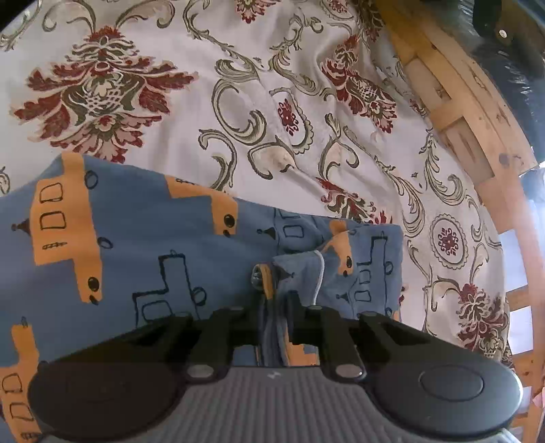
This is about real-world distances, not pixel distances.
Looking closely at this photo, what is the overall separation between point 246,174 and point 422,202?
0.276 metres

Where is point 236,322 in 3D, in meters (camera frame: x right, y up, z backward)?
(-0.014, -0.032, -0.090)

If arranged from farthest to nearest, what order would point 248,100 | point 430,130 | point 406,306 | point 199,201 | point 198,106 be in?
point 430,130 → point 406,306 → point 248,100 → point 198,106 → point 199,201

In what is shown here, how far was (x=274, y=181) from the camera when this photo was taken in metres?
0.207

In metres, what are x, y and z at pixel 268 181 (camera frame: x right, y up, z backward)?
(-0.005, 0.044, -0.204)

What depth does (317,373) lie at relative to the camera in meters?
0.060

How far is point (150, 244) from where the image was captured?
0.133m

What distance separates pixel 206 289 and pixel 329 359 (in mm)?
95

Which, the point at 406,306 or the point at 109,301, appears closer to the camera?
the point at 109,301

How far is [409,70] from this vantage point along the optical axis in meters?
0.444

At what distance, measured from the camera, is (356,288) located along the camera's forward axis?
17.3cm

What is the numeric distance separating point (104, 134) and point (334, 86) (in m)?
0.315

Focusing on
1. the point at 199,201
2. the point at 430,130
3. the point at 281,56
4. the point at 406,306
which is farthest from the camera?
the point at 430,130

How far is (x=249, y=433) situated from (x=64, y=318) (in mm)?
116

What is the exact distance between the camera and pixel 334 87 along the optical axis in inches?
11.84

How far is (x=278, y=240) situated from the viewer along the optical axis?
17.5 centimetres

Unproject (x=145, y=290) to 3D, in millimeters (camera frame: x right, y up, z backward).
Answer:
(-70, -30, -124)

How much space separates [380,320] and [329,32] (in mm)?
404

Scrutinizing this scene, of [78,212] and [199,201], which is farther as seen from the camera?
[199,201]

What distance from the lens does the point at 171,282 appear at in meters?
0.133

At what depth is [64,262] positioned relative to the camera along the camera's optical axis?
10.0 cm

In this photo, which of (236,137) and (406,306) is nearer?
(236,137)

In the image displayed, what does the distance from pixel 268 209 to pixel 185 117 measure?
10.3 centimetres
